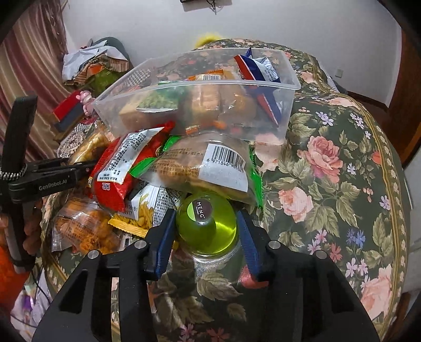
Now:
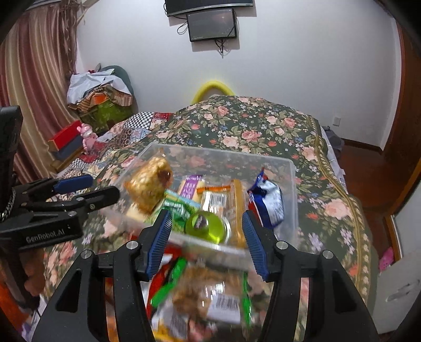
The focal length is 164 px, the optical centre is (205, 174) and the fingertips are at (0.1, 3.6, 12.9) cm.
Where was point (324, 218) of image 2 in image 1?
[329, 105]
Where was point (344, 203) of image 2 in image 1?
[348, 99]
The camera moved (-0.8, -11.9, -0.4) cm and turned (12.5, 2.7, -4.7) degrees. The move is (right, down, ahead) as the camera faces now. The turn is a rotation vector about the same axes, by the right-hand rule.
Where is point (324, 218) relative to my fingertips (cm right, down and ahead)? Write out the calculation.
In image 1: (329, 105)
Lens distortion: too large to triangulate
Depth ≈ 20.6 cm
Right of the camera ≈ 19.2 cm
Down from the camera ≈ 7.1 cm
Offset = (right, down, depth) - fingertips = (19.2, 7.1, 20.6) - (0.1, 3.6, 12.9) = (19.1, 3.5, 7.7) cm
Would closing now pinch that exact spot? no
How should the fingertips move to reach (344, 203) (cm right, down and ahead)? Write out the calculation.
In image 1: (348, 99)
Lens distortion: too large to triangulate
Depth ≈ 21.1 cm
Right of the camera ≈ 25.1 cm
Down from the camera ≈ 5.2 cm
Offset = (right, down, depth) - fingertips = (25.1, 5.2, 21.1) - (0.1, 3.6, 12.9) = (25.0, 1.6, 8.2) cm
Would closing now pinch that exact spot? no
